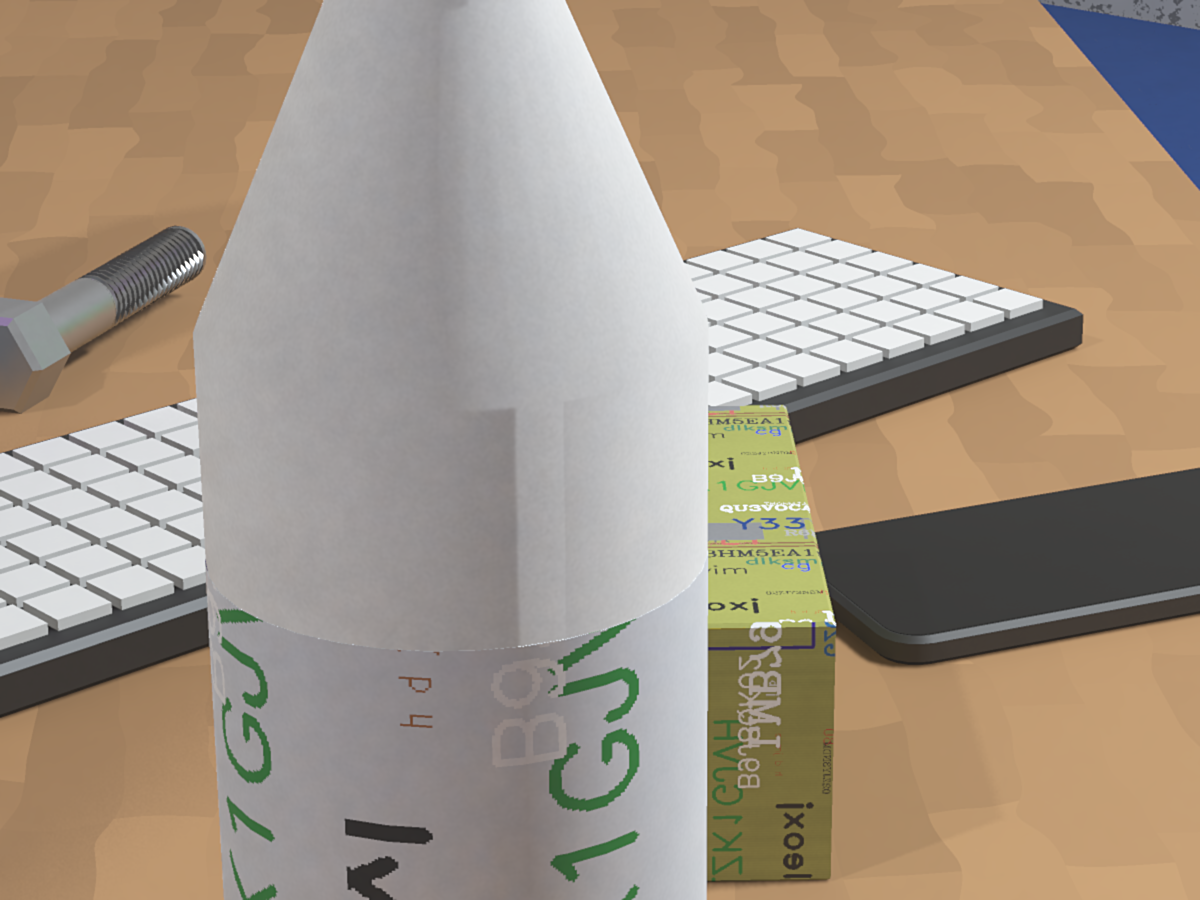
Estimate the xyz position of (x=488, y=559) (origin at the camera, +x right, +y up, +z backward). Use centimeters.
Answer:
(-1.6, -1.5, -43.7)

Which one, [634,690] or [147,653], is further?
[147,653]

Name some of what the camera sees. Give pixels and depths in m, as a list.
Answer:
- bolt (87,312): 1.006 m

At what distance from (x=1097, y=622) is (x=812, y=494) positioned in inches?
4.77

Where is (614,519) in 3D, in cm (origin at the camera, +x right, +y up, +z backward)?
(0.2, -1.0, -44.4)

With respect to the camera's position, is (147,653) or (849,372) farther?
(849,372)

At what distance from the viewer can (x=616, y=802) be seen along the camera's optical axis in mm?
459

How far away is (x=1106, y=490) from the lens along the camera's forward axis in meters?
0.885

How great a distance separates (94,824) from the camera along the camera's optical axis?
717 mm

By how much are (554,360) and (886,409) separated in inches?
21.33

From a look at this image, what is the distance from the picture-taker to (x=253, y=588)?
45.2 centimetres

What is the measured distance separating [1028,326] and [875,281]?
0.059 m

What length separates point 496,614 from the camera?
440mm

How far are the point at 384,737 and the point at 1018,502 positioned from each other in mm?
455

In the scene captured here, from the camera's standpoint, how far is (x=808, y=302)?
3.343 feet

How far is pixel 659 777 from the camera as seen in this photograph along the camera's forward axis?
465 mm

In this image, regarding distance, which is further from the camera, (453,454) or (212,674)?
(212,674)

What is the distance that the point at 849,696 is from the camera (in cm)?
77.8
